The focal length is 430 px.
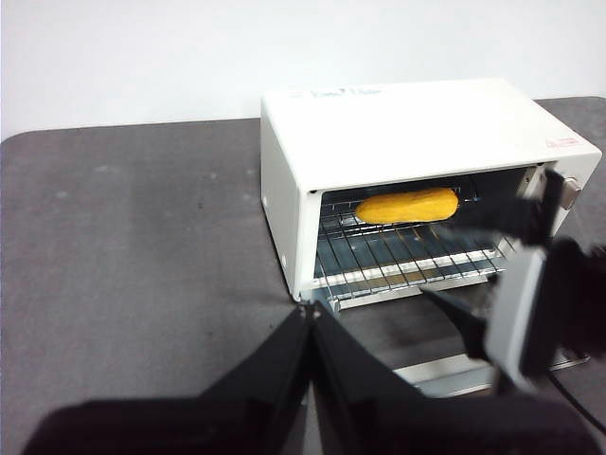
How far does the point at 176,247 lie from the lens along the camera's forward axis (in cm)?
61.0

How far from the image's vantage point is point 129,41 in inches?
29.15

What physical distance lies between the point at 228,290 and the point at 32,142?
51.0 cm

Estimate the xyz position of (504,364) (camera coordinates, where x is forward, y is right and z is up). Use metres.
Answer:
(0.299, 0.134, -0.095)

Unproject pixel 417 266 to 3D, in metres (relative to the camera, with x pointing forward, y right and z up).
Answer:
(0.556, 0.138, -0.050)

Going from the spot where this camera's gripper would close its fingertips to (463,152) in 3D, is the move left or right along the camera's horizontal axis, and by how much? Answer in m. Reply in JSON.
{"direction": "right", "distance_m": 0.164}

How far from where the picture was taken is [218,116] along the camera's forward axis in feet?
2.88

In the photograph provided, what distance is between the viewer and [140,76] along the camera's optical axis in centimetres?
78.8

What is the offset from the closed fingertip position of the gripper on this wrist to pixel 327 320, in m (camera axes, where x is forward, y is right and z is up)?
(-0.012, 0.003, 0.006)

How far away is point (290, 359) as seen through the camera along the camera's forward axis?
0.301ft

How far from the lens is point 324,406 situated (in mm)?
101

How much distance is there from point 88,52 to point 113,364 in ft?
1.79

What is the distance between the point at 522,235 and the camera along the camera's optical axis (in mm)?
320

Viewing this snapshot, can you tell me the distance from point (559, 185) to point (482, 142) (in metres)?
0.15

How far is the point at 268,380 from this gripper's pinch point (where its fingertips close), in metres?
0.04

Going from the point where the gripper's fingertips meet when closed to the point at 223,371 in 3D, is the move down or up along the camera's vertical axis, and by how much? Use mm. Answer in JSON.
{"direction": "down", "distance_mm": 129}

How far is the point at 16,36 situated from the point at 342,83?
1.880ft

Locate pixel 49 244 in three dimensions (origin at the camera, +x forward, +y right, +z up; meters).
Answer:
(0.600, -0.361, -0.022)

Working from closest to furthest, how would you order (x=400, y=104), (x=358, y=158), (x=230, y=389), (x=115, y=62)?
(x=230, y=389) < (x=358, y=158) < (x=400, y=104) < (x=115, y=62)

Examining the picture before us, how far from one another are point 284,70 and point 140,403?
2.788 feet

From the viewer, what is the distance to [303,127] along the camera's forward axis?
488 mm

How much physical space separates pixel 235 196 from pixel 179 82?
0.28 meters

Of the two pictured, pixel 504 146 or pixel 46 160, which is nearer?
pixel 504 146

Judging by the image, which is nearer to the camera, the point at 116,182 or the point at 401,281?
the point at 401,281

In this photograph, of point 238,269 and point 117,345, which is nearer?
point 117,345

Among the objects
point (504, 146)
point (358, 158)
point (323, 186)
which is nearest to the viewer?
point (323, 186)

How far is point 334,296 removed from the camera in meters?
0.52
